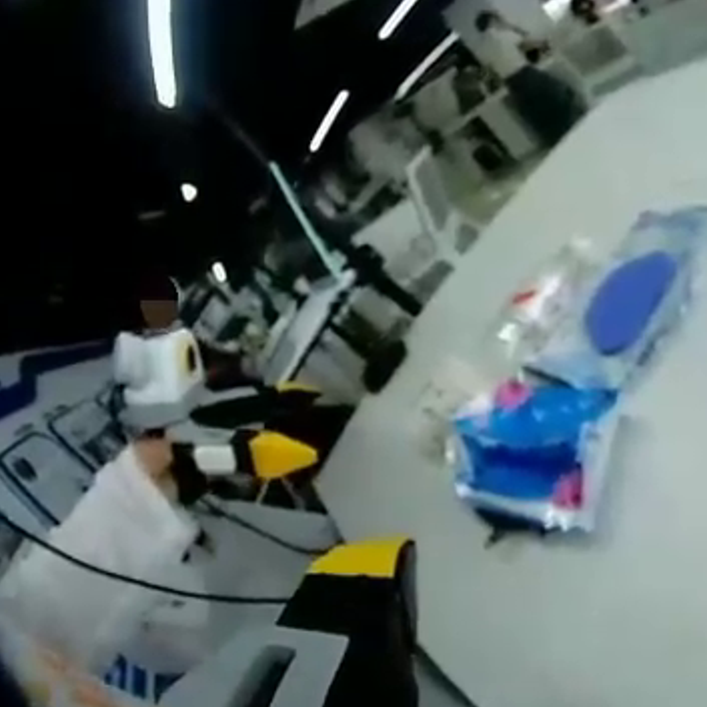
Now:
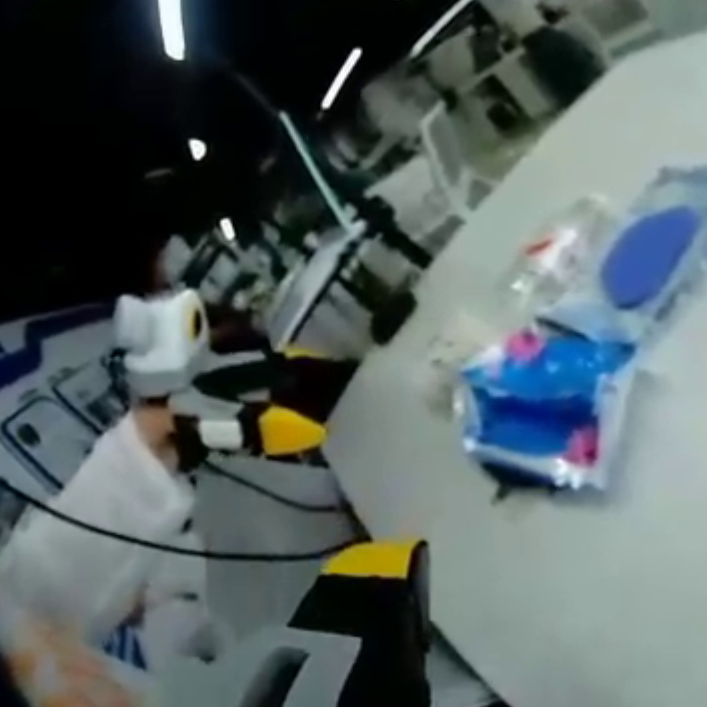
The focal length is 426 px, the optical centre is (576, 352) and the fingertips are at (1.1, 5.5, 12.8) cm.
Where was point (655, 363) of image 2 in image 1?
[637, 408]
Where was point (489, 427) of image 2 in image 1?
[480, 474]
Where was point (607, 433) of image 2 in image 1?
[592, 478]
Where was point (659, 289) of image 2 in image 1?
[640, 334]
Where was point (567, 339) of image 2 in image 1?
[553, 388]
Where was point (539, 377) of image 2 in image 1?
[526, 426]
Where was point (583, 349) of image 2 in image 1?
[568, 397]
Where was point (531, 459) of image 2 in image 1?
[521, 504]
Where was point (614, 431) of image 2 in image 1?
[598, 476]
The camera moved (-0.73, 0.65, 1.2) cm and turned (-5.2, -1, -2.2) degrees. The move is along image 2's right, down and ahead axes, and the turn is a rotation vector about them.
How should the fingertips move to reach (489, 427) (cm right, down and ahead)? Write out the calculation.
Same point in image 1: (480, 474)
Lens distortion: small
Without the rotation = (480, 474) rotated by (5.2, 1, 2.2) degrees = (486, 429)
Parallax in x = 486 - 489 = -3 px, too small to triangulate
Depth ~ 31.9 cm
Right of the camera ~ -6.7 cm
Down from the camera ~ 5.8 cm
Offset = (right, down, depth) - fingertips = (-6.7, 5.8, 31.9) - (1.1, 5.5, 12.8) = (-7.8, 0.3, 19.1) cm
Is that point where the fingertips would close? no
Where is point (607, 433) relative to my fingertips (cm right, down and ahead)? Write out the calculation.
Same point in image 1: (592, 478)
Lens distortion: too large to triangulate
Depth ~ 25.7 cm
Right of the camera = (x - centre x) * depth / focal length = (607 - 576) * 25.7 / 426 = 1.9 cm
Down from the camera = (y - centre y) * depth / focal length = (433 - 352) * 25.7 / 426 = 4.9 cm
Offset = (right, down, depth) - fingertips = (1.9, 4.9, 25.7) - (1.1, 5.5, 12.8) = (0.8, -0.6, 12.9) cm
Is that point where the fingertips would close? no
